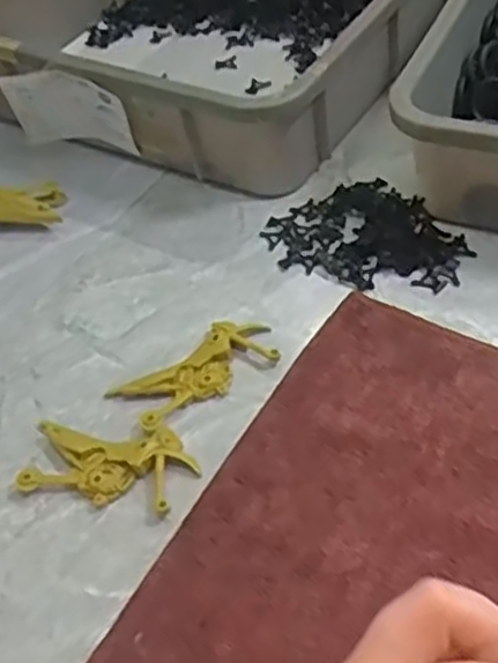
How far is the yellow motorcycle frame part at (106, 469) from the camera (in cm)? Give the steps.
Endpoints: (14, 487), (200, 472)
Actual size ~ 10.7 cm
Size in the image = sqrt((200 - 14)**2 + (487 - 472)**2) = 187 px
Focal length ~ 810 px
Depth = focal length * actual size / size in the image = 810 * 10.7 / 187 = 46.3 cm
